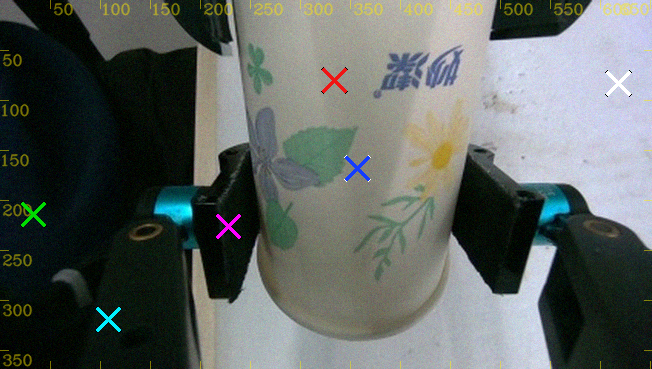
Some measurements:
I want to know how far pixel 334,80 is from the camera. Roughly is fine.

6 centimeters

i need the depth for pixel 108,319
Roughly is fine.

5 centimeters

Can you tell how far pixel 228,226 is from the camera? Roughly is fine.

8 centimeters

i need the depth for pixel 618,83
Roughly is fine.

22 centimeters

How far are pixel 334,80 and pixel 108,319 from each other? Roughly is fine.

5 centimeters

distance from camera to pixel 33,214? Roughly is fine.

20 centimeters

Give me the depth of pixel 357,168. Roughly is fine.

7 centimeters

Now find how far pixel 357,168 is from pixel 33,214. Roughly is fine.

22 centimeters

